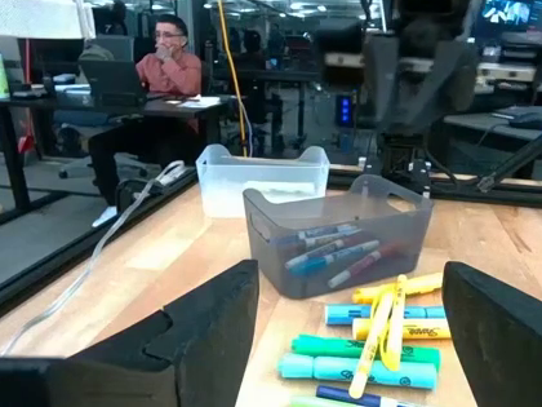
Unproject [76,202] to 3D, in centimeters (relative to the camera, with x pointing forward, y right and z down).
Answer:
(310.8, -136.5, -0.8)

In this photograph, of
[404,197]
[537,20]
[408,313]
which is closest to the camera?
[408,313]

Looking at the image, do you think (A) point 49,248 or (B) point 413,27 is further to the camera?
(A) point 49,248

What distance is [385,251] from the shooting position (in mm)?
450

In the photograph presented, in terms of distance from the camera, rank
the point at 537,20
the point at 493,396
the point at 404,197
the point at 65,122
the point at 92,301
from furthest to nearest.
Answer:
the point at 65,122 → the point at 537,20 → the point at 404,197 → the point at 92,301 → the point at 493,396

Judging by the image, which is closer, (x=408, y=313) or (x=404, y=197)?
(x=408, y=313)

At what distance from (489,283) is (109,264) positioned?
0.479 m

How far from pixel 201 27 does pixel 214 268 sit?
3.480m

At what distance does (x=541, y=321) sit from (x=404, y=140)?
65.2cm

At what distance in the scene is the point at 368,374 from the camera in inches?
11.88

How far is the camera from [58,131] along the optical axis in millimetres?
3852

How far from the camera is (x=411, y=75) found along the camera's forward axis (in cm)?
33.0

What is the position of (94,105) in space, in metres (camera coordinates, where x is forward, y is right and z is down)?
(2.278, -0.910, -0.511)

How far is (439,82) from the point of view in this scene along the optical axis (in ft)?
0.967

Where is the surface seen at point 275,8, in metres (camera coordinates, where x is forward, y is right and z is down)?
(3.702, 0.047, -1.719)

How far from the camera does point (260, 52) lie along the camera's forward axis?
3.752 metres

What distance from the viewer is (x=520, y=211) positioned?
0.652 meters

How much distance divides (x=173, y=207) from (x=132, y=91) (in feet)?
6.045

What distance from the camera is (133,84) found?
7.551 ft

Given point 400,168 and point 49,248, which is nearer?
point 400,168

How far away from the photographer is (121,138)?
2814 millimetres

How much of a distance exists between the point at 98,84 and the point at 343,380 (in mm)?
2384

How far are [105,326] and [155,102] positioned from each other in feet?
6.857
